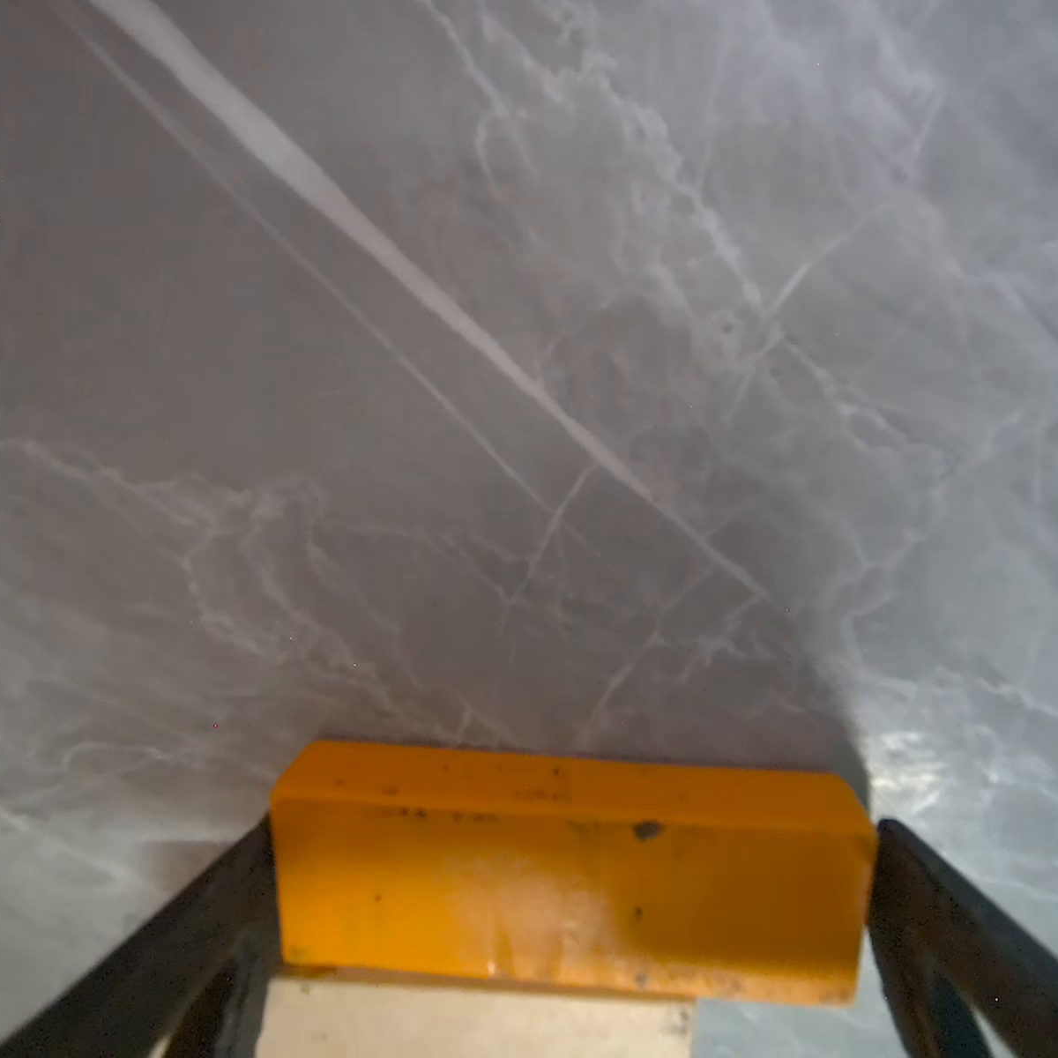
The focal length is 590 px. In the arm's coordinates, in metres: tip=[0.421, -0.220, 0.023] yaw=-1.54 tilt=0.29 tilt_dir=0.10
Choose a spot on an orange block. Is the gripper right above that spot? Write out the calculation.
Orange block: pixel (569, 881)
Going straight down, the gripper lands at: (582, 855)
Offset right in the image ≈ -0.001 m
Offset up in the image ≈ 0.004 m
Image right, in the arm's axes = (cos(yaw), sin(yaw)) = (cos(-1.54), sin(-1.54)) = (0.031, -1.000)
Image up, in the arm's axes = (-sin(yaw), cos(yaw)) = (1.000, 0.031)
Move = offset right * image right + offset up * image up = -0.001 * (0.031, -1.000) + 0.004 * (1.000, 0.031) = (0.004, 0.001) m
Target = tip + move = (0.421, -0.220) + (0.004, 0.001) = (0.425, -0.219) m
Length of the move = sqrt(0.004^2 + 0.001^2) = 0.004 m
Lined up (within 0.02 m)? 0.004 < 0.02, so yes
